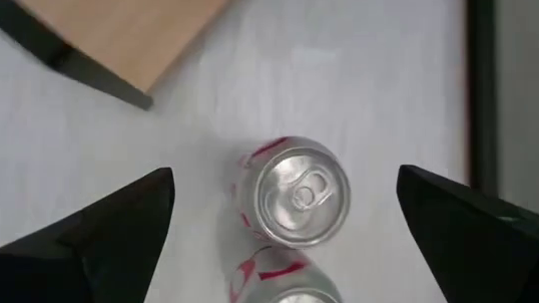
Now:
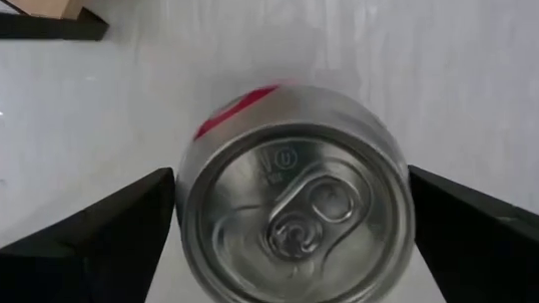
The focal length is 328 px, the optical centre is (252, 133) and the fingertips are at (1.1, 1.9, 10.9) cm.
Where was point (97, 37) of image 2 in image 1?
[146, 109]
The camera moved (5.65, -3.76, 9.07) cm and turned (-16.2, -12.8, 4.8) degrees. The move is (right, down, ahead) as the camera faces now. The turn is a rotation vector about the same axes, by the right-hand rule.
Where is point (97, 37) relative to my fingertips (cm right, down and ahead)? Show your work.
Same point in image 1: (146, 109)
Lens distortion: small
Corrected for the turn = (146, 109) rotated by (16.2, 12.8, -4.8) degrees = (214, 21)
Parallax in x = 214 - 97 = 117 px
Pixels from centre = 214 - 252 = -38 px
Depth = (focal length * move right - pixels from centre * move ahead) / parallax = (328 * 5.65 - (-38) * 9.07) / 117 = (1853.2 - (-344.66)) / 117 = 2197.86 / 117 = 18.8 cm
Right of the camera = (x - centre x) * depth / focal length = (97 - 252) * 18.8 / 328 = -8.9 cm
Down from the camera = (y - centre y) * depth / focal length = (37 - 133) * 18.8 / 328 = -5.5 cm
Offset = (right, down, depth) - fingertips = (-8.9, -5.5, 18.8) - (1.1, 1.9, 10.9) = (-10.0, -7.4, 7.9) cm
If I closed now, would that point be between the fingertips? no
